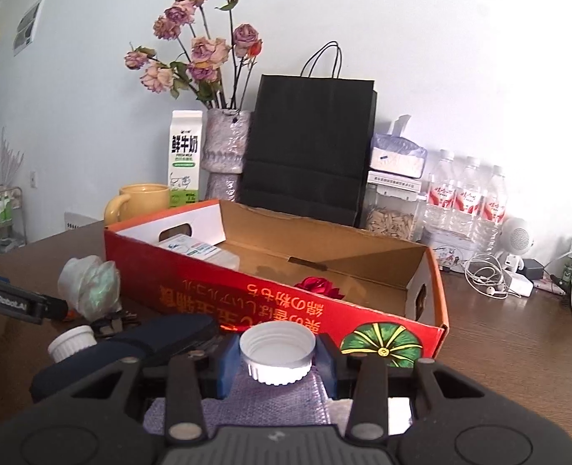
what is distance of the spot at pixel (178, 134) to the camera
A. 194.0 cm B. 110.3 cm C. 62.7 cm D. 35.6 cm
C
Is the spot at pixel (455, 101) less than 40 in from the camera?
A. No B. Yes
B
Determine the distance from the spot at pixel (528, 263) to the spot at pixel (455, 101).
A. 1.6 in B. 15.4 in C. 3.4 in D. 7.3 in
B
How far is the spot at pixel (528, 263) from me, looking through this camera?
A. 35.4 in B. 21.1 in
B
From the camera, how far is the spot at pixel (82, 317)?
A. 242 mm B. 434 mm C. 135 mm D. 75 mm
A
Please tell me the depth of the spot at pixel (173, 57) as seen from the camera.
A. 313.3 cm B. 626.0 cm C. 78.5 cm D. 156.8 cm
C
